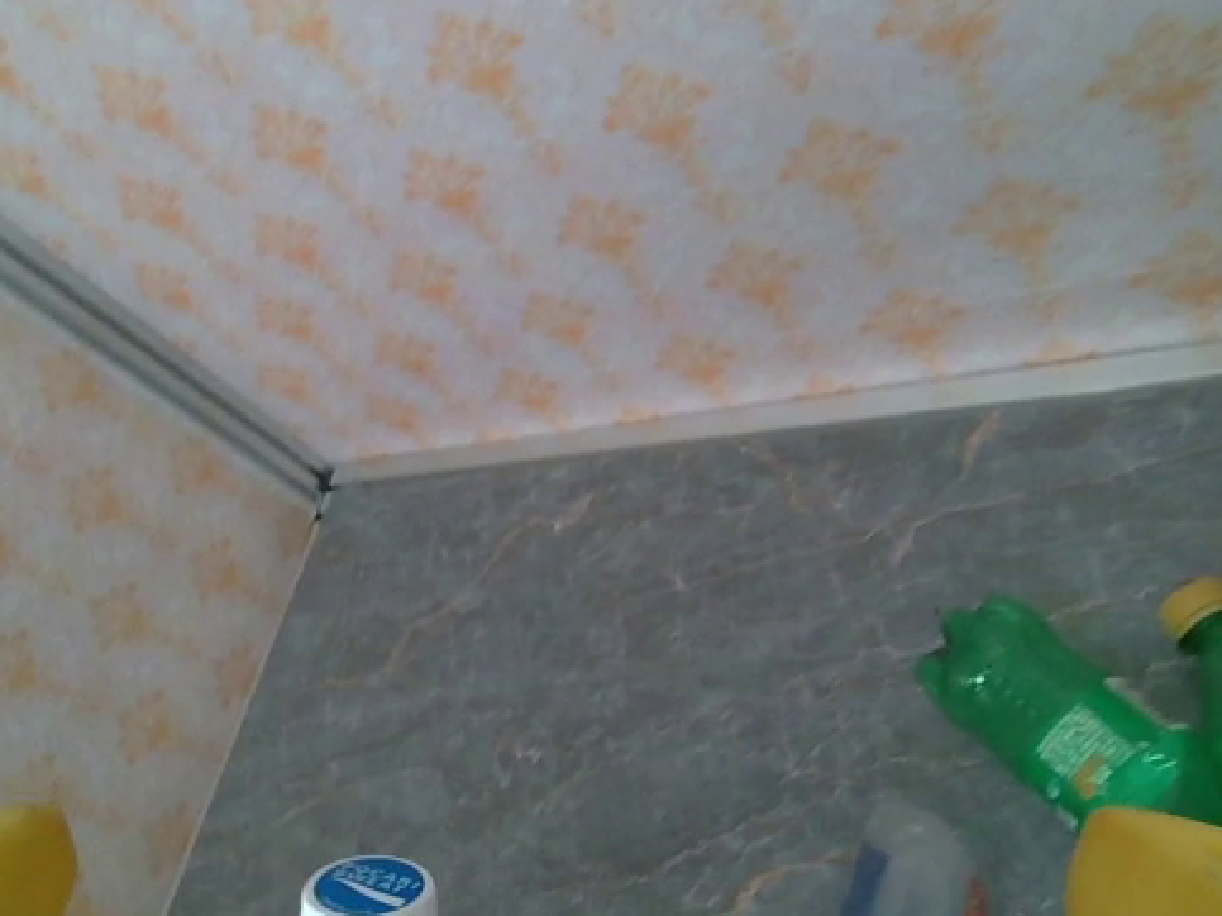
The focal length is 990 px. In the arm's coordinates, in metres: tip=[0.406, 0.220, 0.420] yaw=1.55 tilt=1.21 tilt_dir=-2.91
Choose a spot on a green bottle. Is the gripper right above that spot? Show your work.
Green bottle: at (1071, 730)
Spot straight below the gripper: below the image
Offset right in the image ≈ 0.018 m
Offset up in the image ≈ 0.139 m
Image right, in the arm's axes = (cos(yaw), sin(yaw)) = (cos(1.55), sin(1.55)) = (0.021, 1.000)
Image up, in the arm's axes = (-sin(yaw), cos(yaw)) = (-1.000, 0.021)
Move = offset right × image right + offset up × image up = 0.018 × (0.021, 1.000) + 0.139 × (-1.000, 0.021) = (-0.139, 0.021) m
New position = tip + move = (0.406, 0.220) + (-0.139, 0.021) = (0.267, 0.241) m
Distance to move = √((-0.139)² + 0.021²) = 0.141 m
Lined up (within 0.02 m)? 0.141 ≥ 0.02, so no
